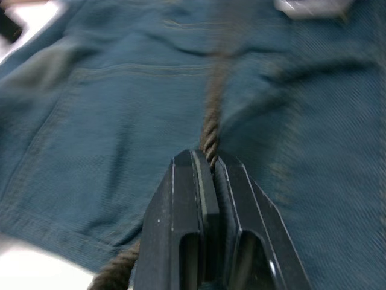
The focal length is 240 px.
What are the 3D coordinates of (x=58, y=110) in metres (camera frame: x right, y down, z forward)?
(-0.131, -0.033, 0.232)

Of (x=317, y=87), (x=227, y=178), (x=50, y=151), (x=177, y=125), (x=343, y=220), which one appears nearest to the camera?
(x=227, y=178)

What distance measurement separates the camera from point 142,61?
0.230m

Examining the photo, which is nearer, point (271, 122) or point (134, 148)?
point (271, 122)

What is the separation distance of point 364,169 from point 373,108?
3.1cm

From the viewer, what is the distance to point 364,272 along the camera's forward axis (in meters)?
0.098

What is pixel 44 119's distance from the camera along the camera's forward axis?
0.229 m

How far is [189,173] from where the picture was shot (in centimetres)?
7.1

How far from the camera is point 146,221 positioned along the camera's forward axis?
2.56 inches

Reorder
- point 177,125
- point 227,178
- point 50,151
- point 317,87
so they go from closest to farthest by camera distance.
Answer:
point 227,178
point 317,87
point 177,125
point 50,151

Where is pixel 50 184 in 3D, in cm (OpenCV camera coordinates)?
(-11.9, 3.3, 19.8)

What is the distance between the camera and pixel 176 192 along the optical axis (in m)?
0.065

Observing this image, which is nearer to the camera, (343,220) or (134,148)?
(343,220)

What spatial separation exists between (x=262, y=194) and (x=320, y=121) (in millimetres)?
76

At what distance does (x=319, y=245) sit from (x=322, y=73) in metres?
0.094

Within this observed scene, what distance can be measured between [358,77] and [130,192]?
0.151 metres

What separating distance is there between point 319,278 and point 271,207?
64mm

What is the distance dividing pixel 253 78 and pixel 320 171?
0.074 meters

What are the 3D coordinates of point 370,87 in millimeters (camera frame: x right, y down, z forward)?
(89, -28, 117)

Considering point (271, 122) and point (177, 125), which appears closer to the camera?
point (271, 122)

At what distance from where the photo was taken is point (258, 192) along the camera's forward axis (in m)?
0.067

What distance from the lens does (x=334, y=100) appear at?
0.122 meters

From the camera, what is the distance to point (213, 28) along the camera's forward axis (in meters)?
0.200
